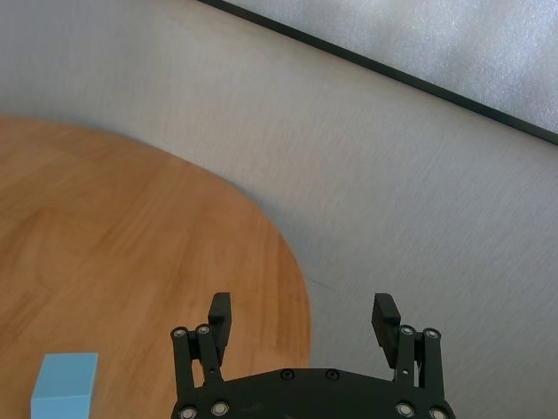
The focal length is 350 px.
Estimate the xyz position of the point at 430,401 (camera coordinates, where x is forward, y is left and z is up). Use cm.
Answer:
(9.8, -4.3, -5.4)

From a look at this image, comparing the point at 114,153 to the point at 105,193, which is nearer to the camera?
the point at 105,193

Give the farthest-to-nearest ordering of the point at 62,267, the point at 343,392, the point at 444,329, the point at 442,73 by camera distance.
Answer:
the point at 444,329 > the point at 442,73 > the point at 62,267 > the point at 343,392

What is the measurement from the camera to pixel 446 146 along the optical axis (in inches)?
18.90

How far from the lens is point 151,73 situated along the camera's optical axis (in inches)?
21.71

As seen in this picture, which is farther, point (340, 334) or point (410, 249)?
point (340, 334)

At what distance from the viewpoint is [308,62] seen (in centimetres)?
48.6

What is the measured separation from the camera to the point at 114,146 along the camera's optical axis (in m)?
0.551

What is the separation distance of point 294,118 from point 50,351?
0.407 meters

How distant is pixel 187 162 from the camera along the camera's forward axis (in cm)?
59.2

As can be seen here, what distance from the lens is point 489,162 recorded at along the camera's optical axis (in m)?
0.474

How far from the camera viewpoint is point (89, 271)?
323 millimetres

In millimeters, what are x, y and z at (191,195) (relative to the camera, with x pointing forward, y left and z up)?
(501, 126, 20)

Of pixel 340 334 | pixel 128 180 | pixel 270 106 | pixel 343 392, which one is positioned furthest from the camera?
pixel 340 334

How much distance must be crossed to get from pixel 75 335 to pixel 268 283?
0.629 ft

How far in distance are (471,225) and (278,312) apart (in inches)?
13.17

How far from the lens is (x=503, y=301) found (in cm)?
54.4

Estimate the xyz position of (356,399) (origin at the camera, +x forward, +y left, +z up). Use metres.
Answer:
(0.099, -0.022, -0.054)

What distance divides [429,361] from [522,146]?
1.474ft

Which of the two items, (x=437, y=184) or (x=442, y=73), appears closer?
(x=442, y=73)

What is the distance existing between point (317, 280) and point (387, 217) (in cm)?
17.1

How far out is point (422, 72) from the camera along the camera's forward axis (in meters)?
0.437

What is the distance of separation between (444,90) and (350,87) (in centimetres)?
12.0
